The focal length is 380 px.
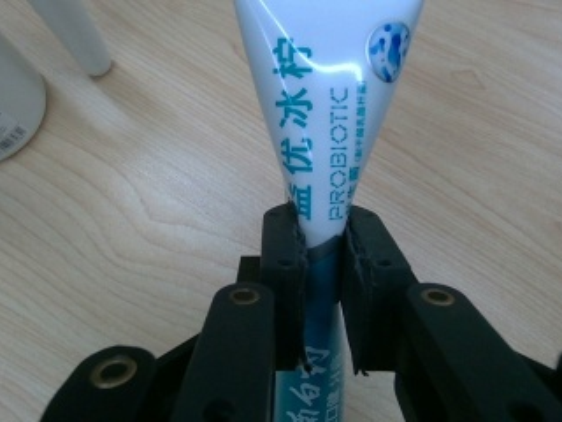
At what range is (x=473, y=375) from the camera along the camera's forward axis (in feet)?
0.168

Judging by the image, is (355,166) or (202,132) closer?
(355,166)

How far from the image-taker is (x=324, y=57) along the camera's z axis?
68 millimetres

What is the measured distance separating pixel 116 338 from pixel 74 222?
6.3cm

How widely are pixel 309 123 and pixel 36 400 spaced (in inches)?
7.38

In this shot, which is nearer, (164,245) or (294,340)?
(294,340)

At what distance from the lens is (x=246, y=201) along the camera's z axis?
0.661 ft

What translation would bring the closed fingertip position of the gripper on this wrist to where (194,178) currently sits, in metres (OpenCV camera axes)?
(-0.056, -0.024, 0.091)

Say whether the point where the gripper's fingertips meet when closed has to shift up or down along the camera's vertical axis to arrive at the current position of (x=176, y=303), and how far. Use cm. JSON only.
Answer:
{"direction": "down", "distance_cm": 3.9}

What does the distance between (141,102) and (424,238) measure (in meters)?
0.171

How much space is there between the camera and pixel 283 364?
8.0 cm

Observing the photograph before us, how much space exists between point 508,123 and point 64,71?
0.255 meters

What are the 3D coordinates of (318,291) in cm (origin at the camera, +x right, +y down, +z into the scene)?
(0.9, 2.0, 9.5)

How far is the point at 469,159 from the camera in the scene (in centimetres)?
21.0

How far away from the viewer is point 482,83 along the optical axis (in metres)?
0.222

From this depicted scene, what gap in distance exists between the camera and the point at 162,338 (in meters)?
0.183

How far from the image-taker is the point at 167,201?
20.0cm

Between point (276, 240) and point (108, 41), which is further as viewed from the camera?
point (108, 41)

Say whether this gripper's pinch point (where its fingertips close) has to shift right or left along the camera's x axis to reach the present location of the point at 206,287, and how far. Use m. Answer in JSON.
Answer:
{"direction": "left", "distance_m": 0.047}

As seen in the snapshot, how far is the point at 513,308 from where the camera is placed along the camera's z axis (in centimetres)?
19.2

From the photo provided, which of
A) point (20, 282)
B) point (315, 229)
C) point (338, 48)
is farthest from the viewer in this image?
point (20, 282)

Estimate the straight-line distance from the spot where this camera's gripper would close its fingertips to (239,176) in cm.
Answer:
10.1

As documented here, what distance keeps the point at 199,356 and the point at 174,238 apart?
0.146 m

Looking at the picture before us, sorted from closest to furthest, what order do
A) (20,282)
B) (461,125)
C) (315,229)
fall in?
(315,229)
(20,282)
(461,125)

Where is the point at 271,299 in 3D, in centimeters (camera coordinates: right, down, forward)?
(-0.2, 1.6, 7.0)

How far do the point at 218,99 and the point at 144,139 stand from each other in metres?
0.046

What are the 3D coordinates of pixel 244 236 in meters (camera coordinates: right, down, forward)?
(-0.018, 0.013, 0.197)
